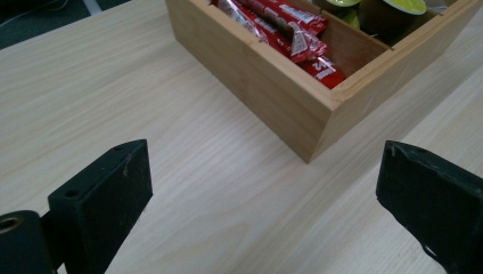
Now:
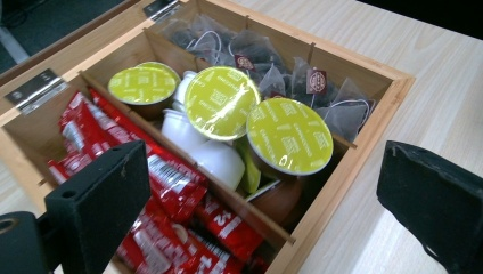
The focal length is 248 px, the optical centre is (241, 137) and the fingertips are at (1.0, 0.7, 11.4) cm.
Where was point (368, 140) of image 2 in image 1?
[451, 14]
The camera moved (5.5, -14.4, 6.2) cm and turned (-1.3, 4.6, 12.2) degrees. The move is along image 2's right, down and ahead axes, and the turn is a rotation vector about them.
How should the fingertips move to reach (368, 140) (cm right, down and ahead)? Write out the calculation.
In image 1: (451, 14)
Lens distortion: small
With the camera's turn undone = (451, 14) rotated by (1.3, -4.6, -12.2) degrees = (392, -24)
Disparity in y = -24 - 140 = -164 px
Pixels from centre = -24 - 137 = -161 px
Depth = (focal length * move down - pixels from centre * move ahead) / disparity = (248 * (-14.4) - (-161) * 6.2) / (-164) = (-3571.2 - (-998.2)) / (-164) = -2573 / (-164) = 15.7 cm
Right of the camera = (x - centre x) * depth / focal length = (368 - 241) * 15.7 / 248 = 8.0 cm
Down from the camera = (y - centre y) * depth / focal length = (140 - 137) * 15.7 / 248 = 0.2 cm
Offset = (right, down, depth) - fingertips = (8.0, 0.2, 15.7) - (1.0, 0.7, 11.4) = (7.0, -0.5, 4.3) cm
Would closing now pinch that exact spot? no
